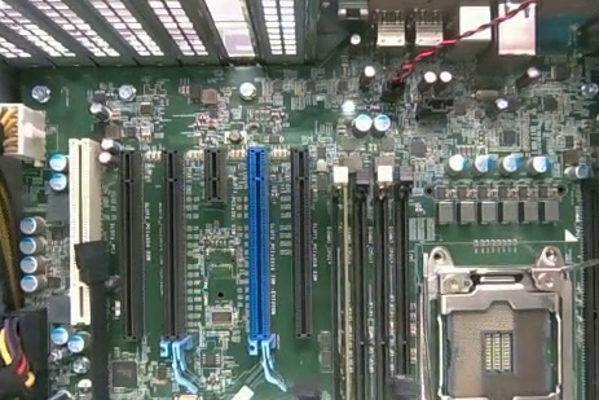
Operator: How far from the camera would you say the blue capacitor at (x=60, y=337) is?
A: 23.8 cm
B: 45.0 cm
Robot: A: 23.8 cm
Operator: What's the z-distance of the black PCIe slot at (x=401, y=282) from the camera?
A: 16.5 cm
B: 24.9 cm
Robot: B: 24.9 cm
